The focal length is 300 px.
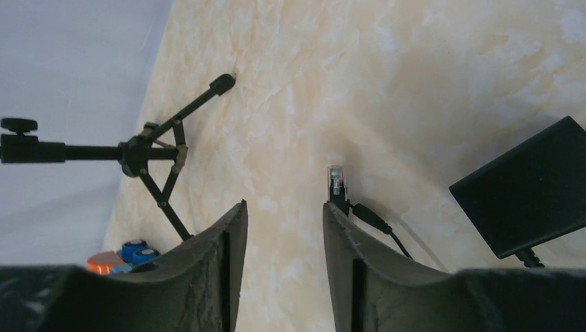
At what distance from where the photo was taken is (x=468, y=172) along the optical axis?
0.147m

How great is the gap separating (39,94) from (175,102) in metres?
0.176

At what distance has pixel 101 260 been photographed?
1.328 ft

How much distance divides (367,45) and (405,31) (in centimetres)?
2.4

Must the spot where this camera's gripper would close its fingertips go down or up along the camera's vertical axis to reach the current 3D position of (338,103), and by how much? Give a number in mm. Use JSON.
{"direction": "up", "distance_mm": 64}

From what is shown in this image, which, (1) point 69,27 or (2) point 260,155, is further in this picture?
(1) point 69,27

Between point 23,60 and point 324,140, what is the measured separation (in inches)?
14.71

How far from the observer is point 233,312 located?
0.113 m

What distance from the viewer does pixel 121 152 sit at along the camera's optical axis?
0.936ft

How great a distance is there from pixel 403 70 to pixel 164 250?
1.236ft

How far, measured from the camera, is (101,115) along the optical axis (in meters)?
0.436

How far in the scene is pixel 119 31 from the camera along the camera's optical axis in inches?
14.69

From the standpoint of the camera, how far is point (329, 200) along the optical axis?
0.622 feet

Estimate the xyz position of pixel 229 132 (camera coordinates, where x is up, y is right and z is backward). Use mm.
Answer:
(35, -63, -291)

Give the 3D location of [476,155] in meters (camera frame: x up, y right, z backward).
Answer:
(0.006, 0.089, -0.144)

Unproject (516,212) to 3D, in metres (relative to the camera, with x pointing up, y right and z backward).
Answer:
(-0.017, 0.085, -0.113)

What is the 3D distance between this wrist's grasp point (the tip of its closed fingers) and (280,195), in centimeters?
9.3

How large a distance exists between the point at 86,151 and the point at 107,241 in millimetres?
432

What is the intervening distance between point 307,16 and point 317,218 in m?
0.148

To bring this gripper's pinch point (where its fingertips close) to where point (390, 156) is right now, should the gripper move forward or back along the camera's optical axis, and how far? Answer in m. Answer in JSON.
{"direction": "forward", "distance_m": 0.026}

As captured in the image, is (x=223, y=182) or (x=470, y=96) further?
(x=223, y=182)

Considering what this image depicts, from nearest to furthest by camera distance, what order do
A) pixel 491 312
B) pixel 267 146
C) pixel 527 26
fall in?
1. pixel 491 312
2. pixel 527 26
3. pixel 267 146

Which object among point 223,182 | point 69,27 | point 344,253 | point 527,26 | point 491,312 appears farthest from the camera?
point 69,27

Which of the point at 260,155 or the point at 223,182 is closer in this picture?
the point at 260,155

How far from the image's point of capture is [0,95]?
354 millimetres

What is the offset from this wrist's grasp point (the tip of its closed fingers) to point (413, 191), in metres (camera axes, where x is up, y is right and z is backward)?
(0.007, 0.071, -0.018)

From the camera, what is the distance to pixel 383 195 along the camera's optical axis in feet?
0.589
